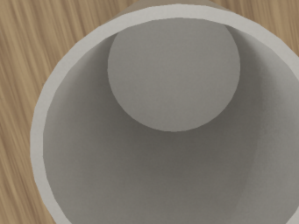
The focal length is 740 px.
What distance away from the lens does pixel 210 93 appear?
0.25 metres

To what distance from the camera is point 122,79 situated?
249mm

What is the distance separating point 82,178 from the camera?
201mm

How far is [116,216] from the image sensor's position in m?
0.20

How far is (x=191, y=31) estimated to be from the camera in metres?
0.24
